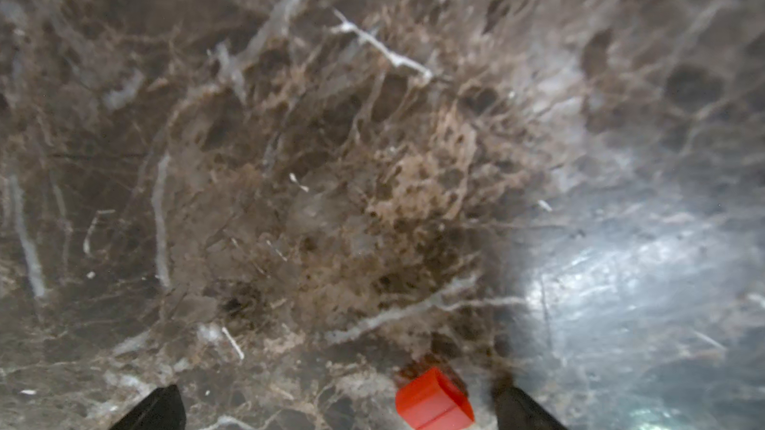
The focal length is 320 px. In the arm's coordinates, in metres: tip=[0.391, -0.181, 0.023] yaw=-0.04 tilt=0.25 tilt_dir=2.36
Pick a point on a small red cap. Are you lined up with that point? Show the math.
Small red cap: at (432, 405)
Going straight down, the gripper lands at: (342, 379)
Gap right in the image ≈ 0.027 m
Gap up in the image ≈ 0.002 m
Image right, in the arm's axes = (cos(yaw), sin(yaw)) = (cos(-0.04), sin(-0.04)) = (0.999, -0.040)
Image up, in the arm's axes = (-sin(yaw), cos(yaw)) = (0.040, 0.999)
Move = gap right × image right + gap up × image up = 0.027 × (0.999, -0.040) + 0.002 × (0.040, 0.999) = (0.027, 0.001) m
New position = tip + move = (0.391, -0.181) + (0.027, 0.001) = (0.418, -0.180) m
Distance to move = √(0.027² + 0.001²) = 0.027 m
Lined up (within 0.02 m)? 0.027 ≥ 0.02, so no
